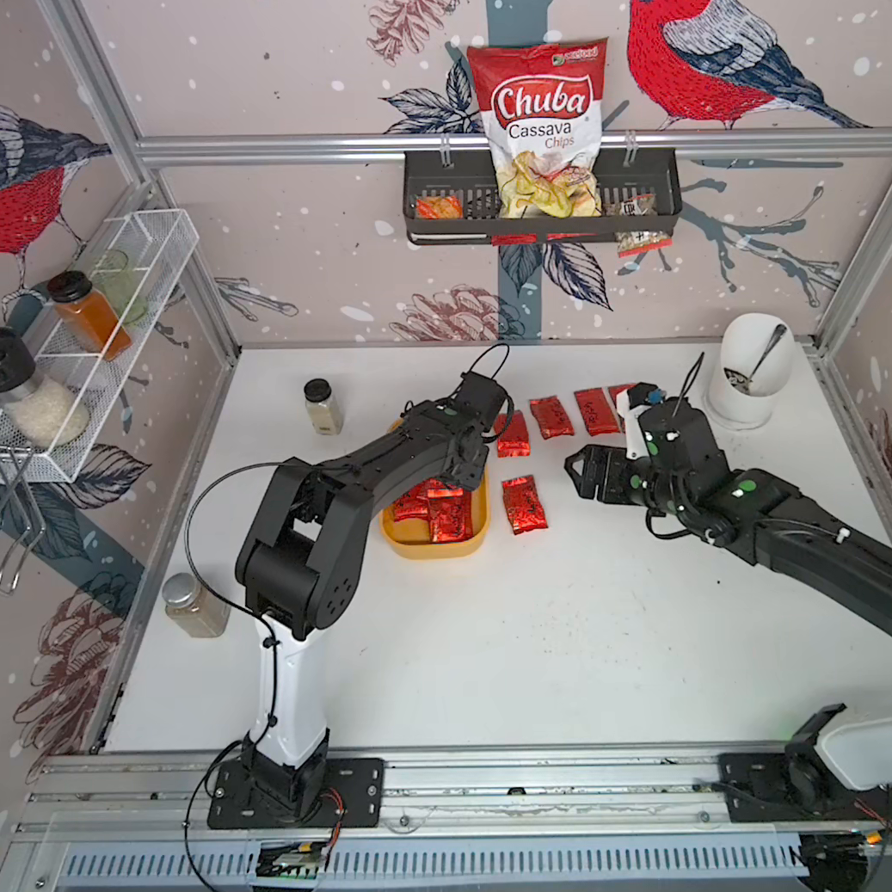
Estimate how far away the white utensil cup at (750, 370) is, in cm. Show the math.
Real size ≈ 20.1 cm
Edge pixels: (736, 428), (765, 313)
Size in pixels = √((765 − 736)² + (428 − 313)²) = 119 px
Focal length ≈ 630 px
Distance = focal length × real size ÷ size in pixels = 630 × 20.1 ÷ 119 = 106.4 cm
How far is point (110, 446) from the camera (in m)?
0.917
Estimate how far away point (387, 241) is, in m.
1.106
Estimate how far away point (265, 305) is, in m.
1.208
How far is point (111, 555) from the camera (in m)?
0.914
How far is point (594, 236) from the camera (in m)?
0.916
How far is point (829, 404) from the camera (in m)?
1.139
